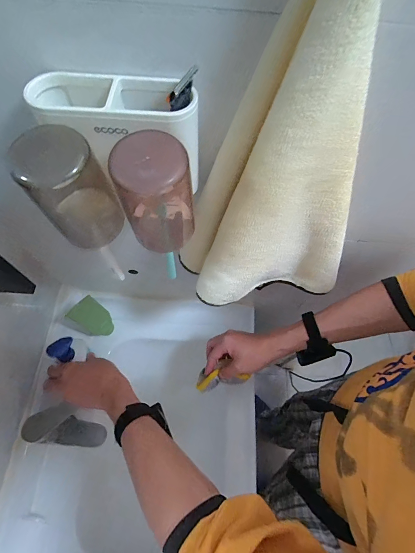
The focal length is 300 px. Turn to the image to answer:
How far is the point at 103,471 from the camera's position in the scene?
0.64 meters

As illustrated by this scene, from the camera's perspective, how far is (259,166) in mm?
277

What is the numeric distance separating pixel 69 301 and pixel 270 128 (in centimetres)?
63.9

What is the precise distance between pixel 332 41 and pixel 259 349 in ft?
1.47

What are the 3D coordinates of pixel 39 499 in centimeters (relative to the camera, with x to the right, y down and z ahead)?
(-32.5, 43.1, 59.4)

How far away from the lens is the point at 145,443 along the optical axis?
16.42 inches

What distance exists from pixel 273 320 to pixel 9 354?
575 millimetres

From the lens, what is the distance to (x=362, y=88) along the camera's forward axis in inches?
9.21

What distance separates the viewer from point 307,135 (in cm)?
24.7

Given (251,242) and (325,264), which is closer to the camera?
(251,242)

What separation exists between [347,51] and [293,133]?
0.204ft

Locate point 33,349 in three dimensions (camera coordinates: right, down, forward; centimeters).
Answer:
(-35.7, 14.9, 62.3)

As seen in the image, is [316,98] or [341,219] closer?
[316,98]

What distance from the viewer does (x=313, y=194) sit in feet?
1.02

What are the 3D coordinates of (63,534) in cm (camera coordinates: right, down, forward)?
(-27.2, 48.7, 58.1)

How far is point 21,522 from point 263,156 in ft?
2.47

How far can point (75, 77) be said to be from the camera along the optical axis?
0.882 ft

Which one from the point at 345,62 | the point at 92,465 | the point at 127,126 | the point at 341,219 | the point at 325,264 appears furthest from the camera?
the point at 92,465

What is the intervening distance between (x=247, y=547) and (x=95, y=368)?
0.35 m

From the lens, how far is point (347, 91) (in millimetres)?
227

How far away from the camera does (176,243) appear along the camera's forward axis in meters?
0.32

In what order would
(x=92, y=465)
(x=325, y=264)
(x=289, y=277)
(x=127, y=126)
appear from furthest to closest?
(x=92, y=465), (x=289, y=277), (x=325, y=264), (x=127, y=126)

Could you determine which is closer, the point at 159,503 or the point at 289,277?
the point at 159,503
